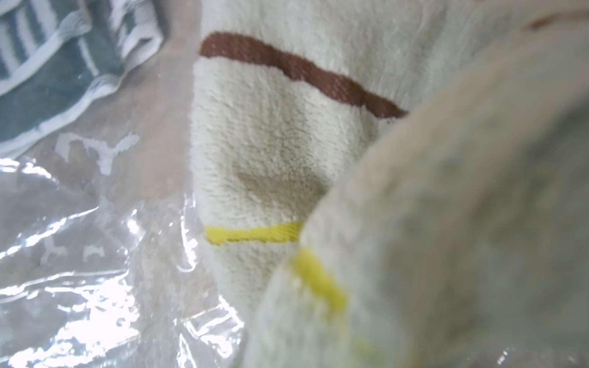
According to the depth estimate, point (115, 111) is 5.5 inches from the camera.
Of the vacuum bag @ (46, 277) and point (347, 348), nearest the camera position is point (347, 348).
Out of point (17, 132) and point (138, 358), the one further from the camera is point (17, 132).
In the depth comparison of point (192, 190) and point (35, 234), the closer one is point (192, 190).
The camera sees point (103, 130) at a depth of 5.6 inches.
